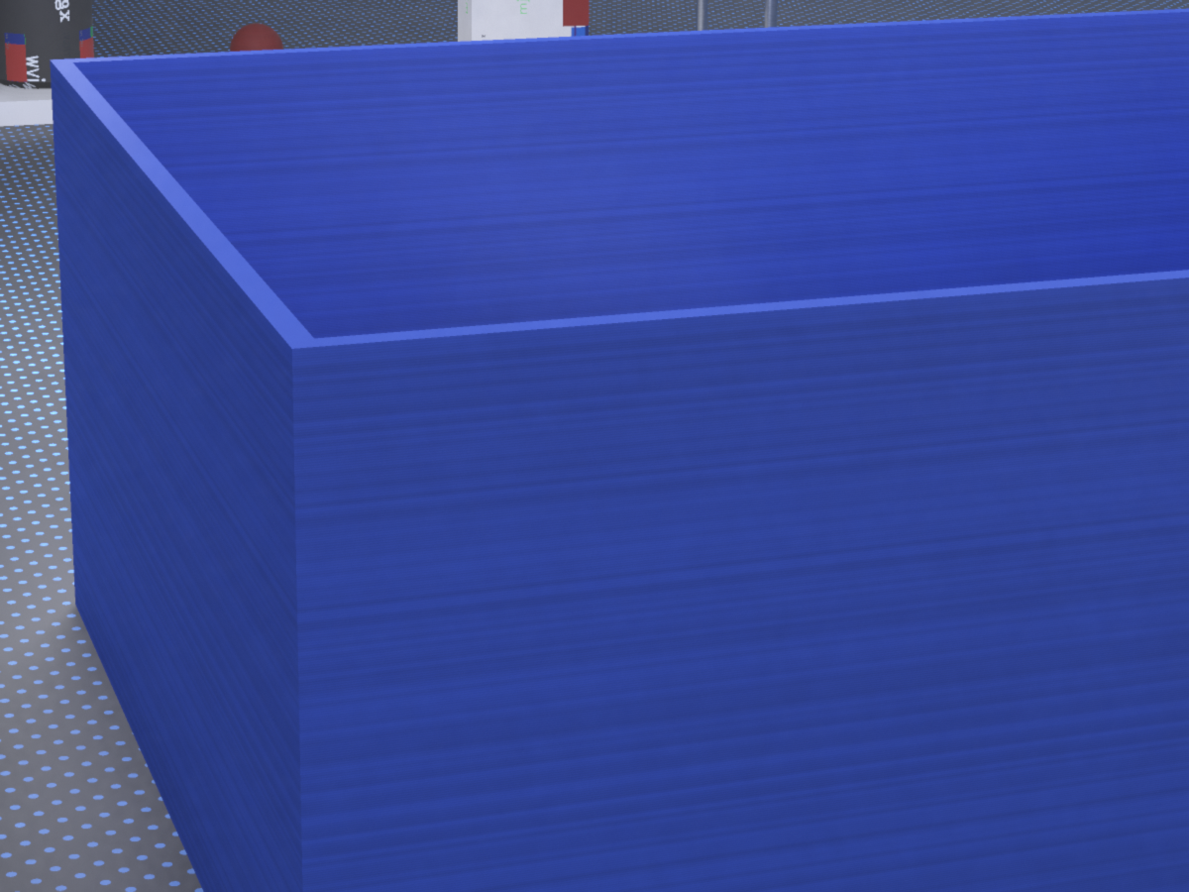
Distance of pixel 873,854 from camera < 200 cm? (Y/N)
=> Y
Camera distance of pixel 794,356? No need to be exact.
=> The camera is 73 cm from pixel 794,356.
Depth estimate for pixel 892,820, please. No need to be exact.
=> Roughly 79 cm from the viewpoint.
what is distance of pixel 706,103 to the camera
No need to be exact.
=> Its depth is about 113 cm.
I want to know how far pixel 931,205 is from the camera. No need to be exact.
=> 118 cm or so.
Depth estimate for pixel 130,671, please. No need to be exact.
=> Pixel 130,671 sits about 99 cm away.
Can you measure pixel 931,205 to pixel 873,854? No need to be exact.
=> Best guess: 45 cm.
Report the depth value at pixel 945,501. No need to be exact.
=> Roughly 76 cm from the viewpoint.
